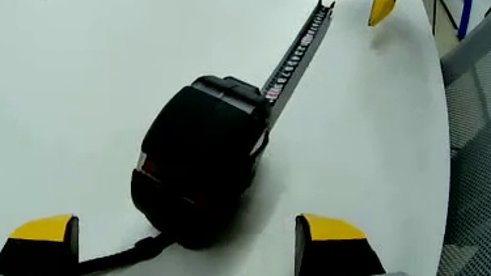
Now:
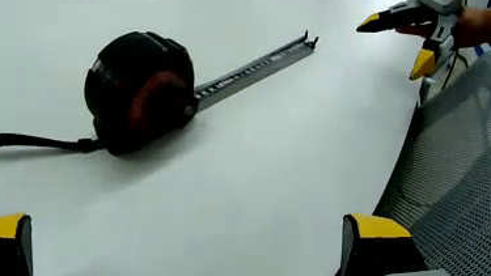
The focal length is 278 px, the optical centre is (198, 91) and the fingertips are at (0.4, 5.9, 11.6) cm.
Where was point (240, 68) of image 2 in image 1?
[277, 67]
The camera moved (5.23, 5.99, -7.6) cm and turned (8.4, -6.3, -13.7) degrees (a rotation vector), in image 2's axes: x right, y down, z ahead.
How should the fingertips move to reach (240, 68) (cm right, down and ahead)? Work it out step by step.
Same point in image 1: (277, 67)
Lens distortion: small
With the camera's turn undone = (277, 67) rotated by (-8.4, 6.3, 13.7) degrees = (310, 131)
Shift in x = 310 − 240 = 70 px
Pixels from centre = 310 − 198 = 112 px
Depth = (focal length × move right − pixels from centre × move ahead) ÷ shift = (278 × 5.23 − 112 × (-7.6)) ÷ 70 = (1453.94 − (-851.2)) ÷ 70 = 2305.14 ÷ 70 = 32.9 cm
Right of the camera = (x − centre x) × depth ÷ focal length = (240 − 198) × 32.9 ÷ 278 = 5.0 cm
Down from the camera = (y − centre y) × depth ÷ focal length = (68 − 91) × 32.9 ÷ 278 = -2.7 cm
From the fingertips = (right, down, depth) − fingertips = (5.0, -2.7, 32.9) − (0.4, 5.9, 11.6) = (4.6, -8.6, 21.3) cm
Between the fingers? no
